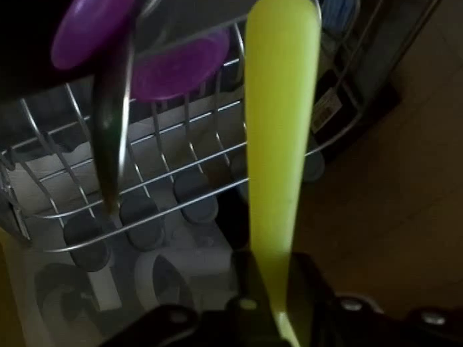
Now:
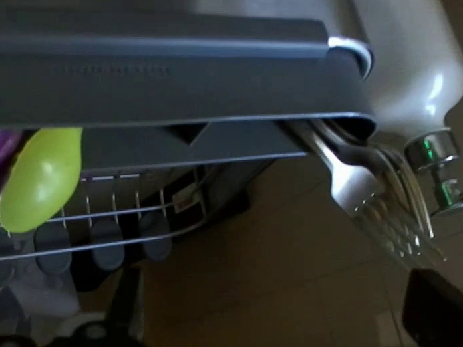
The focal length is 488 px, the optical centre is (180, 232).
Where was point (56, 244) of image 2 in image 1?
[197, 192]
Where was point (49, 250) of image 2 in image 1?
[192, 199]
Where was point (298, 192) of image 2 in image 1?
out of view
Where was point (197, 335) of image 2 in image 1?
[369, 265]
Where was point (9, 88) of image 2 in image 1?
out of view
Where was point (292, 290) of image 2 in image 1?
out of view
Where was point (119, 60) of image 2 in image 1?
out of view
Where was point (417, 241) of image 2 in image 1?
out of view
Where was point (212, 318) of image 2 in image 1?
[383, 241]
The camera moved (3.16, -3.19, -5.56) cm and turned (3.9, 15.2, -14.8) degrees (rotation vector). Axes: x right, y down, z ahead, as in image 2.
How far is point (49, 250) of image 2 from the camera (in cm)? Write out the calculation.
In image 1: (192, 199)
Lens distortion: small
Without the rotation = (192, 199) rotated by (-3.9, -15.2, 14.8) degrees = (66, 219)
Shift in y = 219 - 250 = -31 px
Pixels from centre = 219 - 232 = -13 px
Depth = (focal length × move down - pixels from centre × move ahead) / shift = (488 × (-3.19) - (-13) × (-5.56)) / (-31) = (-1556.72 - 72.28) / (-31) = -1629 / (-31) = 52.5 cm
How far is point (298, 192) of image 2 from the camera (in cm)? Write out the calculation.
In image 1: out of view, so can't triangulate
Estimated depth ≈ 63.7 cm
